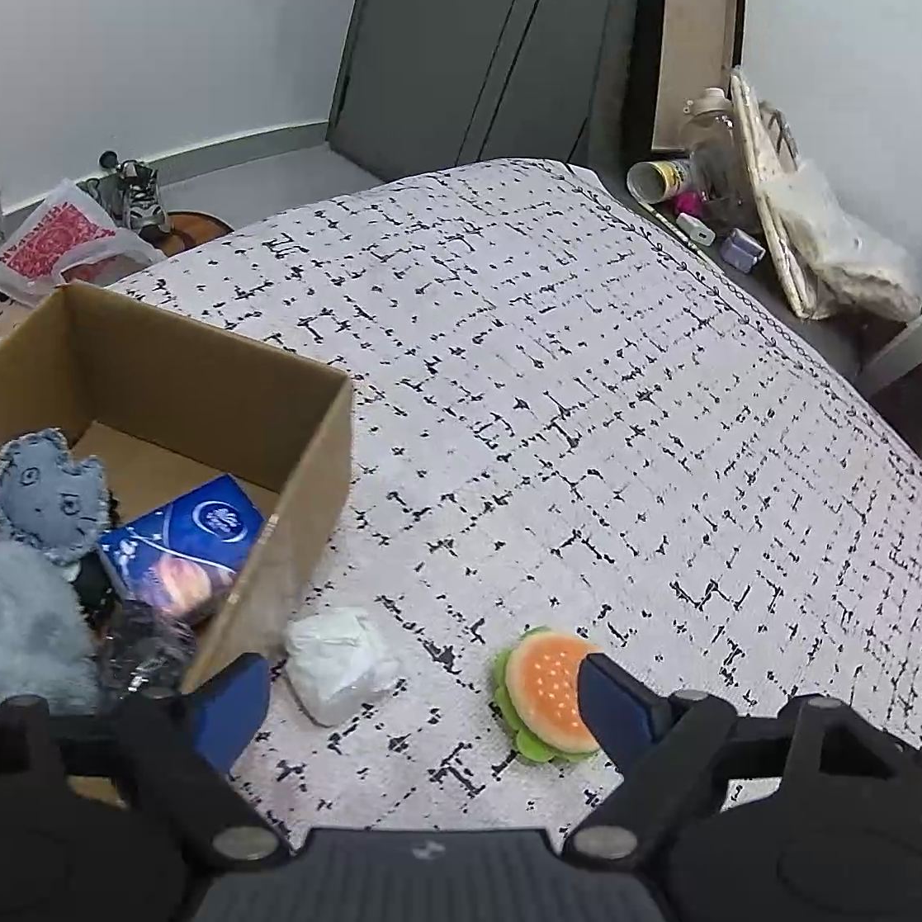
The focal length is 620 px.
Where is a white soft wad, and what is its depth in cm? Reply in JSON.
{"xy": [342, 664], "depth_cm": 24.3}
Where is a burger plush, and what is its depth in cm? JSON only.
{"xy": [545, 693], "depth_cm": 25.0}
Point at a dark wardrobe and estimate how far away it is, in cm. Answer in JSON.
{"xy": [491, 66], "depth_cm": 108.0}
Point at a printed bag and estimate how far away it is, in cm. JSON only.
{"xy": [54, 239], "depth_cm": 88.4}
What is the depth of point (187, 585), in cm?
24.0
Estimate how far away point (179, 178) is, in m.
1.238
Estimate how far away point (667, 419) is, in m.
0.418
